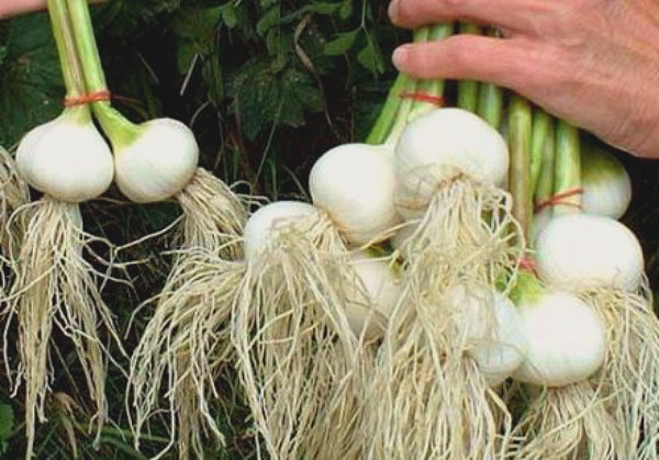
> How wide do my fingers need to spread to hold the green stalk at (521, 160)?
1.0 cm
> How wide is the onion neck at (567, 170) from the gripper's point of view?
1.4 cm
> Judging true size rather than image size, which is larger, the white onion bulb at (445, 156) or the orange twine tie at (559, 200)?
The white onion bulb
